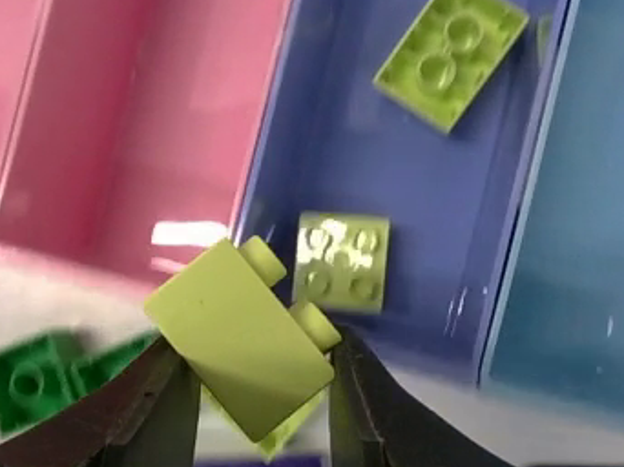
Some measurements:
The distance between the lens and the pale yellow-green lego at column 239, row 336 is 13 cm.
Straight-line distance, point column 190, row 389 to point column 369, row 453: 5 cm.
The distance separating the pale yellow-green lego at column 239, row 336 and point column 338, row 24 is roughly 17 cm.
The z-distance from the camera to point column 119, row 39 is 26 cm.
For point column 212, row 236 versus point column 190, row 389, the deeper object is point column 212, row 236.
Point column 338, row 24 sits 27 cm from the camera.
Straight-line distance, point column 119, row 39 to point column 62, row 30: 4 cm.
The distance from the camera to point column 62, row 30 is 22 cm.
